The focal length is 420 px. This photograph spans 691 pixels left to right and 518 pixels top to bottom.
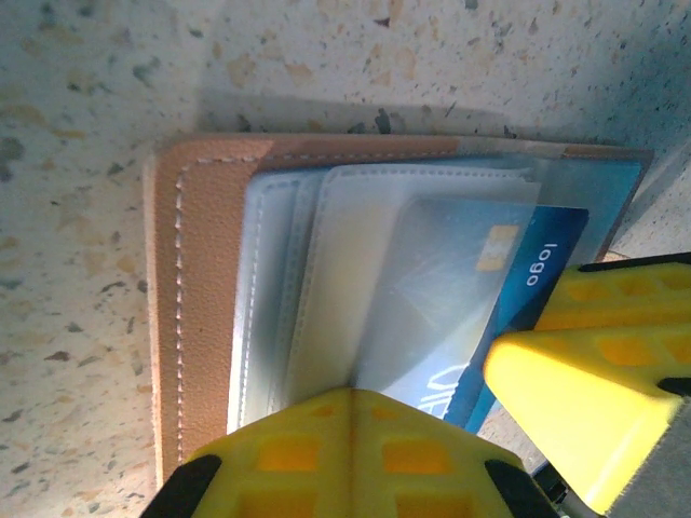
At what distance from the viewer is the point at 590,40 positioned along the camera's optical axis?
100 millimetres

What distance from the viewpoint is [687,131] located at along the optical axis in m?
0.170

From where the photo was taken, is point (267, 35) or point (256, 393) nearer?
point (267, 35)

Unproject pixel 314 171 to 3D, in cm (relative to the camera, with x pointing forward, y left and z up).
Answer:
(6.2, 0.5, 1.3)

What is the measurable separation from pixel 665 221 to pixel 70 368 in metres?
0.260

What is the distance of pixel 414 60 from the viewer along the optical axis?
2.86 inches

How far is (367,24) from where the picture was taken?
0.064 m

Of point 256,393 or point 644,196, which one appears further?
point 644,196

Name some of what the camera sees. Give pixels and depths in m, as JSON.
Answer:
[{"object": "speckled beige worktop", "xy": [86, 130], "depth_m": 0.049}, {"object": "teal-blue plastic credit card", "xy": [507, 291], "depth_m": 0.101}]

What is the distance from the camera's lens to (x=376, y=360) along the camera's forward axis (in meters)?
0.091

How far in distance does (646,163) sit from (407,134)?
0.378 ft

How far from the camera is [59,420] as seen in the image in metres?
0.065

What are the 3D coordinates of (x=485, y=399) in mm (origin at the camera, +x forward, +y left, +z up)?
(126, -42, -43)

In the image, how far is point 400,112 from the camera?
0.076 m

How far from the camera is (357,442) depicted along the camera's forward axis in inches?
2.64

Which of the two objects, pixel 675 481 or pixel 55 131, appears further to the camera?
pixel 675 481

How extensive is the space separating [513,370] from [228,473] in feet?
0.244

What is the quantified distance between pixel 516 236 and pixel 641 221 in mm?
142
